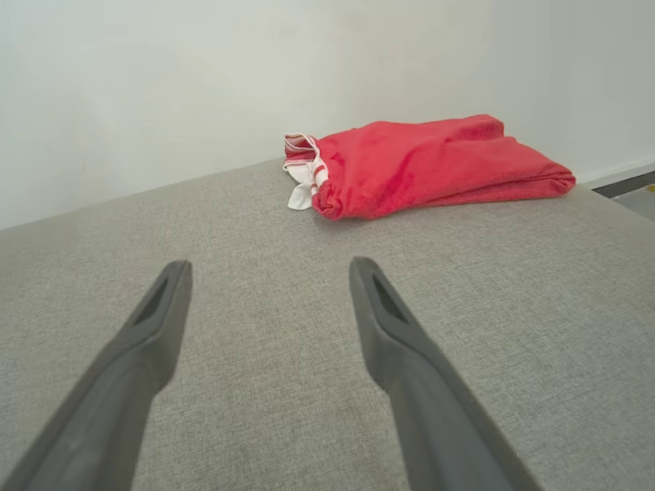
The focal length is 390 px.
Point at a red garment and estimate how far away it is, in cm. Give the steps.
Location: (383, 168)
Opposite edges: (297, 179), (535, 151)
Span in the image = √((535 - 297)² + (179 - 151)²) = 240 px
Actual span ≈ 20.3 cm
Distance from the camera = focal length · actual span / span in the image = 390 · 20.3 / 240 = 33.0 cm
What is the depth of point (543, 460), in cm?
15.8
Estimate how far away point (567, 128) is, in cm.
74.0
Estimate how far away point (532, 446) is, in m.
0.16
